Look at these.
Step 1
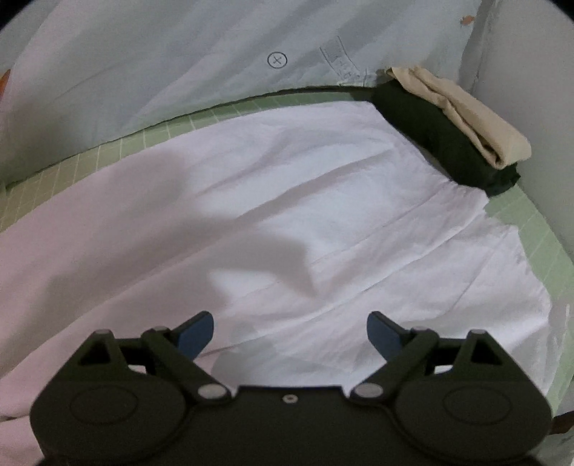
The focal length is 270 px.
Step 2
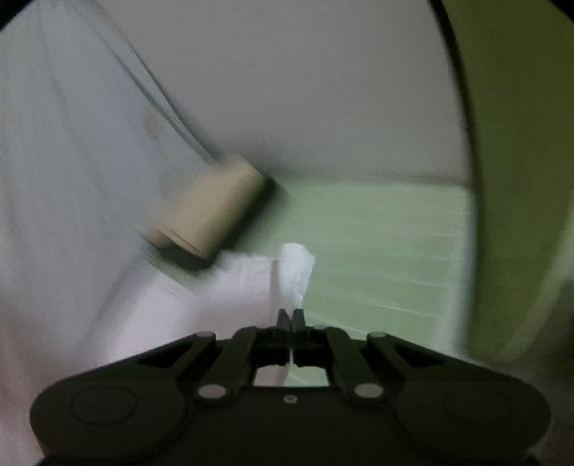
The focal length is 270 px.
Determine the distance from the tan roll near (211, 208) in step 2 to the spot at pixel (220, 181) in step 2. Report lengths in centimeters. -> 5.0
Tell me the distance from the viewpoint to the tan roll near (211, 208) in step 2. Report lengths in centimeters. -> 41.8
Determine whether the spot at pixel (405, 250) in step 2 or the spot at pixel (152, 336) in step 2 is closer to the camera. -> spot at pixel (405, 250) in step 2
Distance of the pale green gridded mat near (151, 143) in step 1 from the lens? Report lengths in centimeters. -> 29.9
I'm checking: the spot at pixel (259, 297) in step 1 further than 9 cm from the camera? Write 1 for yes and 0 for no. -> 1
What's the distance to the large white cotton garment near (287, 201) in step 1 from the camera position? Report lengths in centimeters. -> 27.6
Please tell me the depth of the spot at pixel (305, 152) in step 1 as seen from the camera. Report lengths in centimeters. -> 32.8
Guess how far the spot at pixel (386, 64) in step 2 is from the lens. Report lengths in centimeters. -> 26.5
